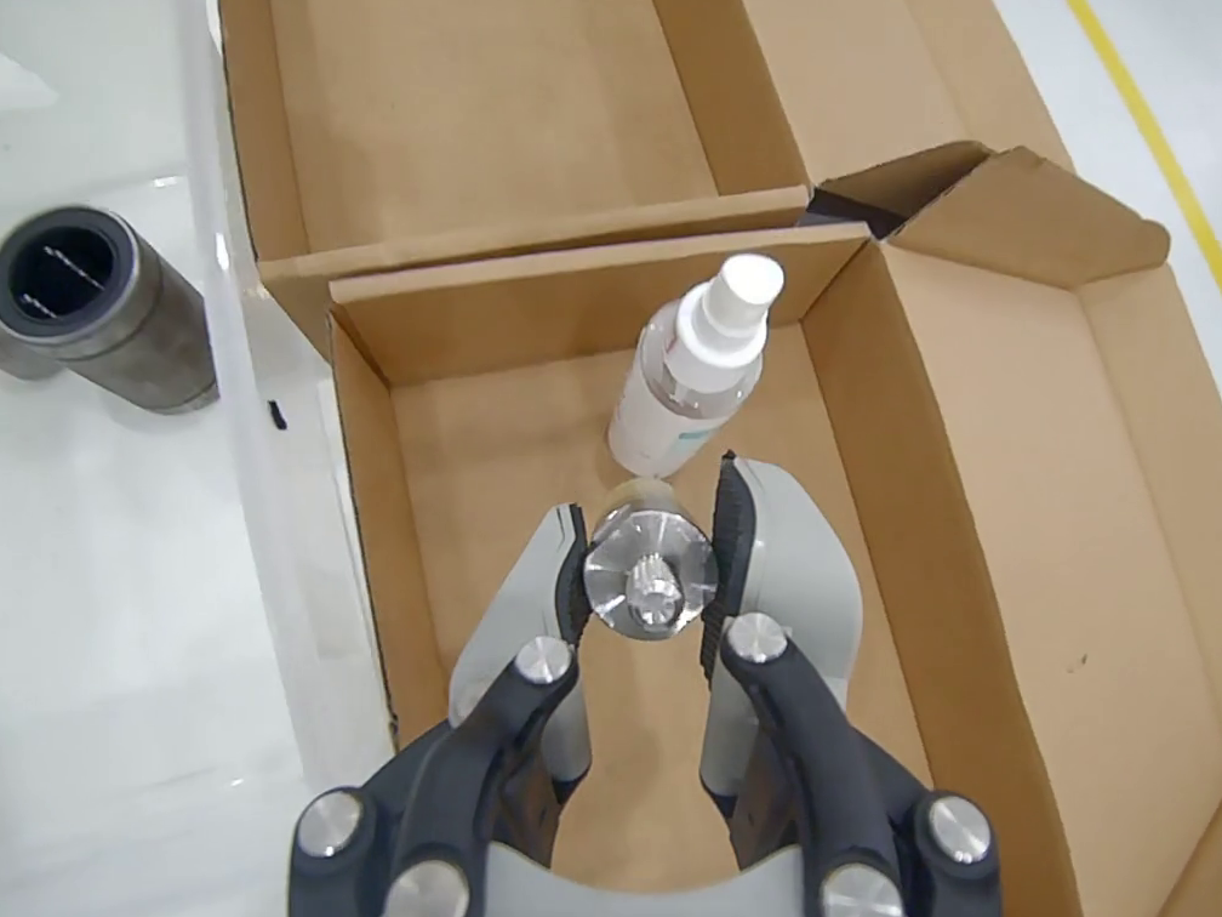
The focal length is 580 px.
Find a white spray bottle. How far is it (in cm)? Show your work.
Position in the image: (692, 377)
Endpoints: (637, 344), (755, 384)
Size in pixels = sqrt((755 - 637)^2 + (384 - 344)^2) = 125 px
True size ≈ 3.9 cm
Depth = focal length * true size / size in pixels = 580 * 3.9 / 125 = 18.1 cm
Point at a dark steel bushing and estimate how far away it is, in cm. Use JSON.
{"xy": [97, 309], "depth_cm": 17.4}
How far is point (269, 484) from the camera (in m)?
0.153
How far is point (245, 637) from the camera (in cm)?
23.0
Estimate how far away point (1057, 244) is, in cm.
28.8
